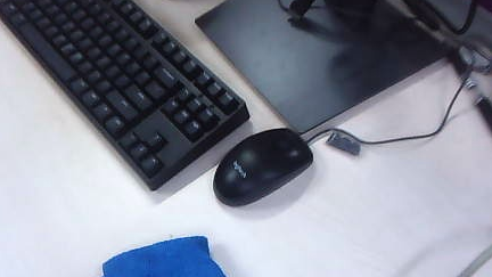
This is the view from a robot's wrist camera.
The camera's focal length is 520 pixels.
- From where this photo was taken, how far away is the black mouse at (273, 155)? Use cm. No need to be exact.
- About 53 centimeters.
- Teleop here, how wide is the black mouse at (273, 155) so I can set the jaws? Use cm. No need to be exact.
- I'd say 6 centimeters.
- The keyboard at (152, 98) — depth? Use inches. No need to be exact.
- 23 inches.
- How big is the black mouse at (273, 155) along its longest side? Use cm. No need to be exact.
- About 11 centimeters.
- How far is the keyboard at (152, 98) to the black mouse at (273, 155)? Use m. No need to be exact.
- About 0.15 meters apart.
